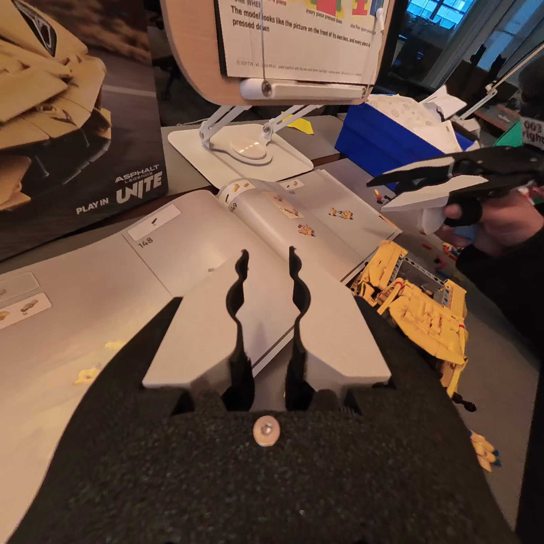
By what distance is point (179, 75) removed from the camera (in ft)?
6.568

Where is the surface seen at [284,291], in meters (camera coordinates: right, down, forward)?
(0.012, 0.019, 0.218)

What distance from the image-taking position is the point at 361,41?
0.301 m

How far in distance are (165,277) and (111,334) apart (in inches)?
2.42

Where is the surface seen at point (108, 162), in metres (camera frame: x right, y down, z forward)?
(-0.149, -0.100, 0.208)

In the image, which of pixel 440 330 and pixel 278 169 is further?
pixel 278 169

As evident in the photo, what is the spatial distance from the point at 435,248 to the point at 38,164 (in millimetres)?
515

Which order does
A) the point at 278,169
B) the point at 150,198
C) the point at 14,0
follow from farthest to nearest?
1. the point at 278,169
2. the point at 150,198
3. the point at 14,0

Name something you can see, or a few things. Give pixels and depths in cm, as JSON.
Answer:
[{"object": "white sheet", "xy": [294, 44], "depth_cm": 23.5}, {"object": "wooden stand", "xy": [191, 44], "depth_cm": 17.9}, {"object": "open white instruction booklet", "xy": [206, 235], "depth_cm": 23.5}, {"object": "white label", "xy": [533, 133], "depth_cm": 23.3}, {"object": "half-built yellow brick car", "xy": [418, 312], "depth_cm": 20.0}, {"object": "dark set box", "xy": [88, 176], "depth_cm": 20.2}]

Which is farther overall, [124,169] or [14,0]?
[124,169]

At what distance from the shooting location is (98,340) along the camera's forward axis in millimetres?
175

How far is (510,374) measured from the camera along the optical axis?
27.9cm

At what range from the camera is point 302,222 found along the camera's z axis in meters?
0.296

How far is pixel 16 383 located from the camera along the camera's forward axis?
148mm

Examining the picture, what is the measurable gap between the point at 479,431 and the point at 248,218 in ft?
1.067

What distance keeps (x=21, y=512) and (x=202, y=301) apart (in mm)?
158

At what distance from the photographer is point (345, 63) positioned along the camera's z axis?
0.295 m

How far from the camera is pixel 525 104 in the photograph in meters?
0.227
